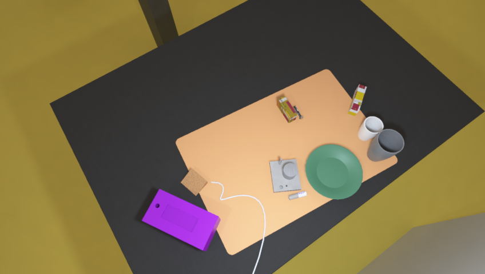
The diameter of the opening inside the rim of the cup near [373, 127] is 5 centimetres.
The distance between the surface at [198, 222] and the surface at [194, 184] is 13 centimetres.
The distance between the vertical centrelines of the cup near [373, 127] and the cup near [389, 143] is 7 centimetres.
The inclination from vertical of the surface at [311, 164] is 64 deg.
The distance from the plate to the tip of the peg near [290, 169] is 3 centimetres.
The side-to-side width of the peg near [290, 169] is 4 centimetres.
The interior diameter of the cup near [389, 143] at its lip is 7 centimetres.
